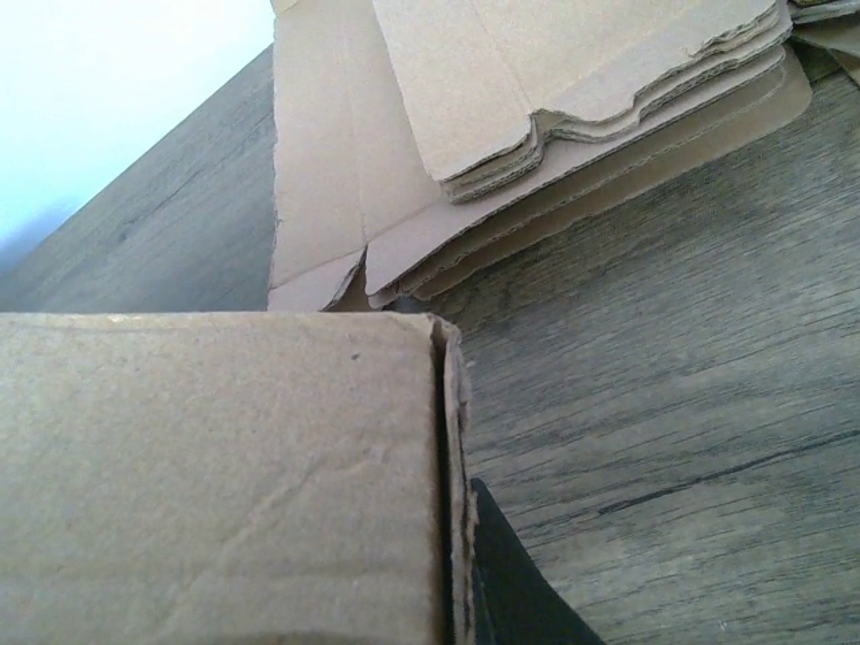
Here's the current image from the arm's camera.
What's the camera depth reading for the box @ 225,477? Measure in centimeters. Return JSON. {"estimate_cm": 6.1}
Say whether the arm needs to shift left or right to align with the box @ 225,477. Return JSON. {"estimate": "left"}
